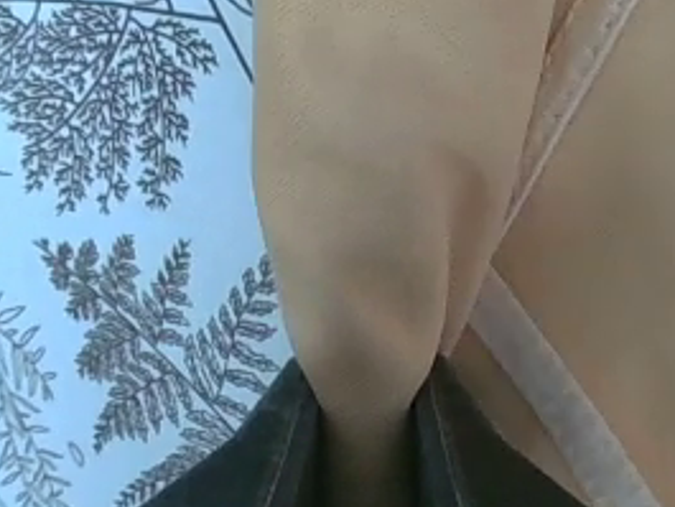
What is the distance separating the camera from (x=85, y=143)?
176mm

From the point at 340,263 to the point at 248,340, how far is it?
0.048 metres

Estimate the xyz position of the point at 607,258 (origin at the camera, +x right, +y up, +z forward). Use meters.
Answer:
(0.037, -0.001, 0.135)

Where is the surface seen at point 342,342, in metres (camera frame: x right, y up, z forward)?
(0.001, -0.011, 0.126)

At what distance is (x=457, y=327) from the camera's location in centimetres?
13.9

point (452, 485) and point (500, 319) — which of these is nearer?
point (452, 485)

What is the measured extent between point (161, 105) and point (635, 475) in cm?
9.4

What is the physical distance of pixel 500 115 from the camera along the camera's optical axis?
0.417 feet

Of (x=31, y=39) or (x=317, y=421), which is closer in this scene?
(x=317, y=421)

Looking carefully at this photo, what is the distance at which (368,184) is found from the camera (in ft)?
0.406

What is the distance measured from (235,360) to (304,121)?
0.193 feet

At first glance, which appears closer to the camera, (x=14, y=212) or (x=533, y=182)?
(x=533, y=182)

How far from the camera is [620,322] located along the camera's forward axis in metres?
0.137

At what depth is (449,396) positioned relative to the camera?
0.121 meters

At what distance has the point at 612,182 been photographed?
0.132 meters

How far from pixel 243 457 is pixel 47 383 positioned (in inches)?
4.01

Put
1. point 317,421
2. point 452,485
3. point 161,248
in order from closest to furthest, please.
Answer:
point 452,485, point 317,421, point 161,248

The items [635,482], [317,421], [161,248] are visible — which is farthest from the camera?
[161,248]

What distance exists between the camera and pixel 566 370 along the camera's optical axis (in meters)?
0.142

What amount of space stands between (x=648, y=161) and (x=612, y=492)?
0.048 metres

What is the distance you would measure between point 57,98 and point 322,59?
7.1 centimetres

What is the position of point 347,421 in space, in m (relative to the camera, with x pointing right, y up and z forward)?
(0.001, -0.021, 0.127)

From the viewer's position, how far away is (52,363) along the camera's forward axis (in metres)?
0.191
